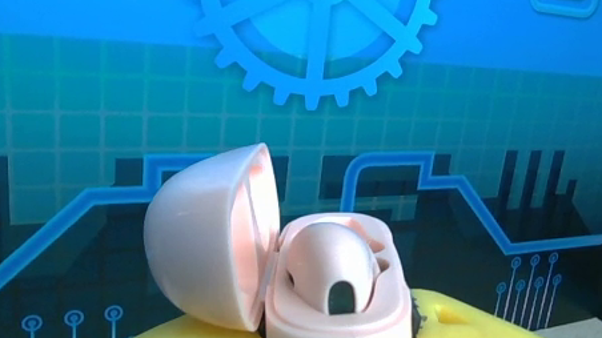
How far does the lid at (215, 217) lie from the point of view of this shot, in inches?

2.5 in, roughly.

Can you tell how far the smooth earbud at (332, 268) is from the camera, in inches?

Looks like 2.6 in.

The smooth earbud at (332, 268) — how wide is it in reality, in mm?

13 mm, roughly.

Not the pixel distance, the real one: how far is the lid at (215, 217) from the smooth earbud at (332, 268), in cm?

Around 1.6 cm, point to point.

